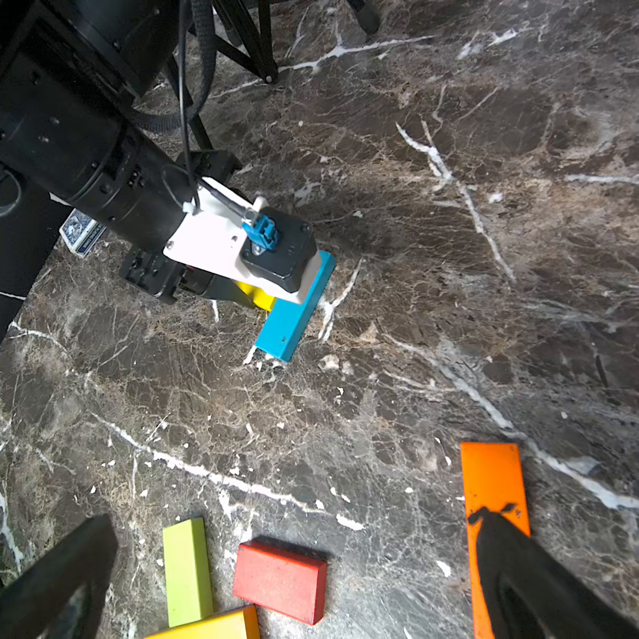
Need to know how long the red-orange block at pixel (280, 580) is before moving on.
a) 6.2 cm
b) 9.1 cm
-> a
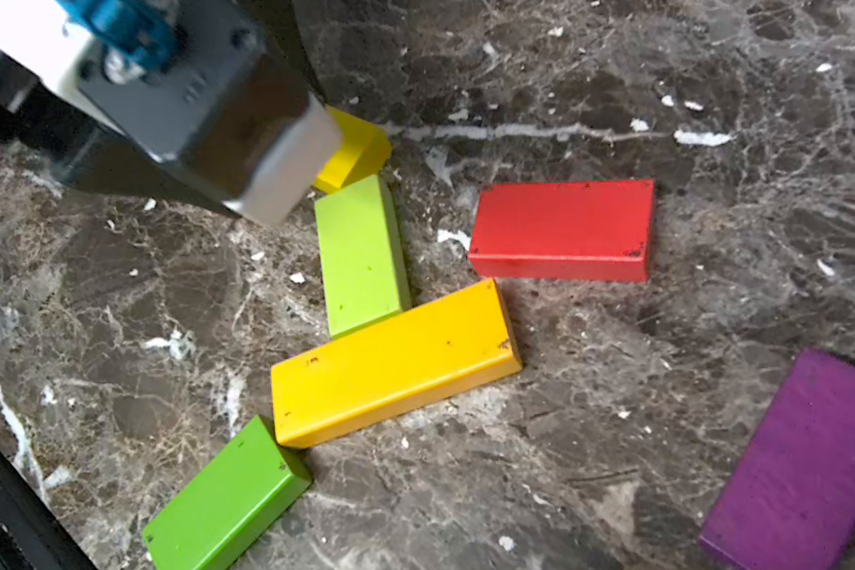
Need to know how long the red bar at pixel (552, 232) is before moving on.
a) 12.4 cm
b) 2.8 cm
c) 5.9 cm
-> c
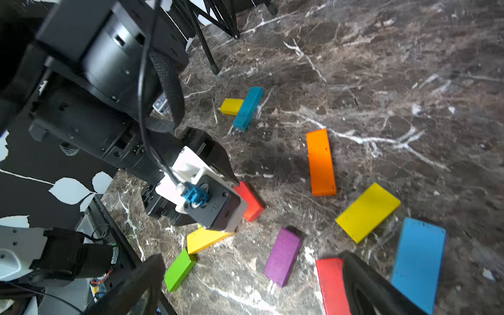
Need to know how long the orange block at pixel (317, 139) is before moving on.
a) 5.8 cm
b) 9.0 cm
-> b
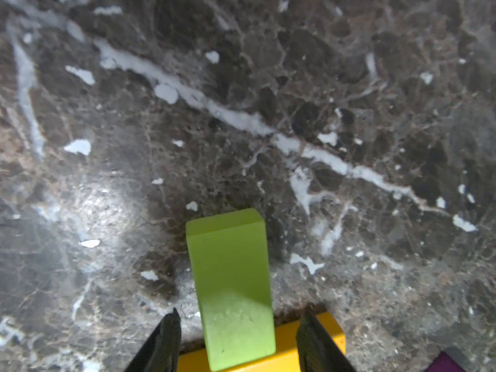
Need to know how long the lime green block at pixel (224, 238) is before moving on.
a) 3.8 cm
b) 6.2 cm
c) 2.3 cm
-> b
